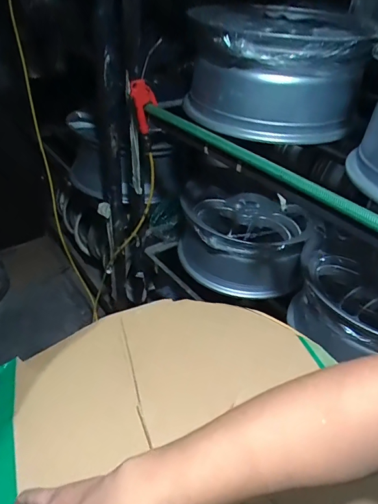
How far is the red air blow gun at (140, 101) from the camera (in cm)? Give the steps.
Opposite edges: (134, 80), (148, 134)
Real size ≈ 14.0 cm
Apparent size = sqrt((148 - 134)^2 + (134 - 80)^2) = 56 px
Focal length ≈ 380 px
Depth = focal length * real size / apparent size = 380 * 14.0 / 56 = 95.0 cm
